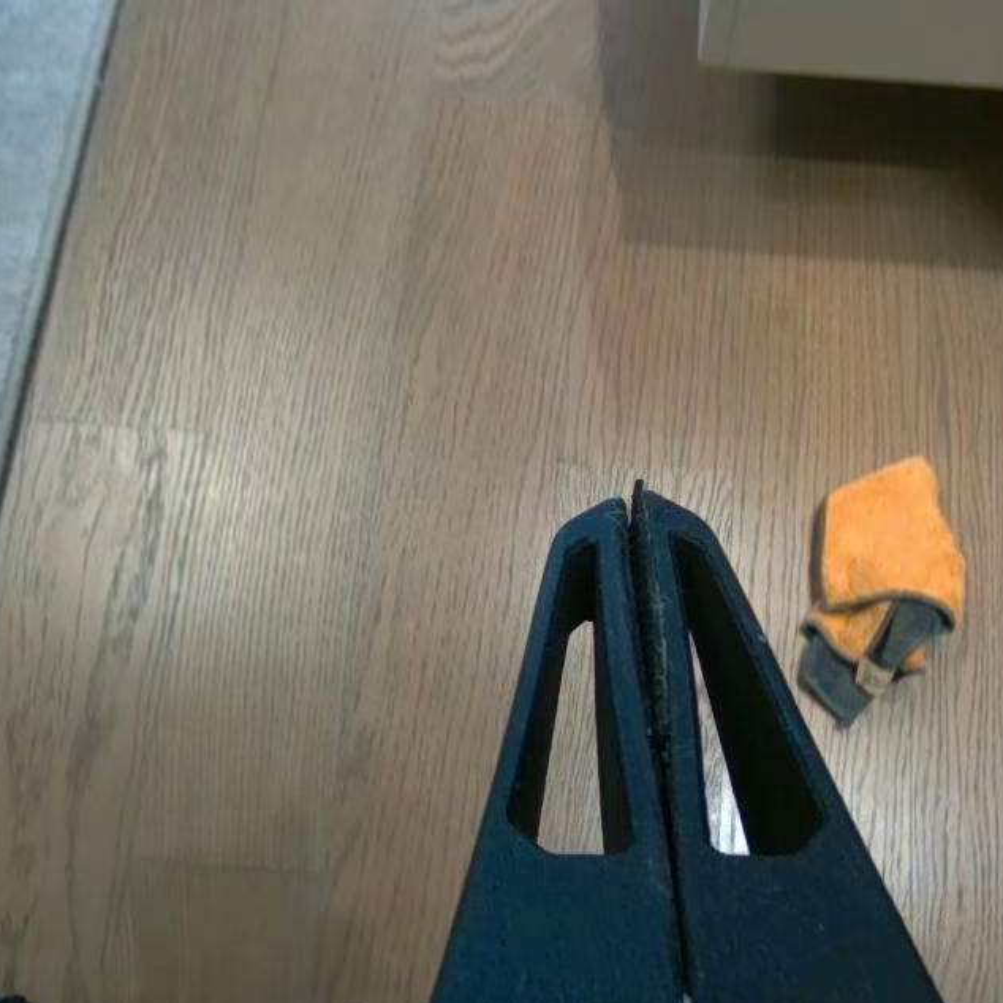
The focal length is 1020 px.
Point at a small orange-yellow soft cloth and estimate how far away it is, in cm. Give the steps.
Pixel: (883, 571)
Endpoints: (810, 583), (966, 600)
Size in pixels = √((966 − 810)² + (600 − 583)²) = 157 px
Real size ≈ 10.1 cm
Depth = focal length × real size ÷ size in pixels = 1020 × 10.1 ÷ 157 = 65.6 cm
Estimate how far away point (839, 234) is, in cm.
76.9
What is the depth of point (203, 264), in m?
0.759
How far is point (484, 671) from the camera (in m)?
0.680
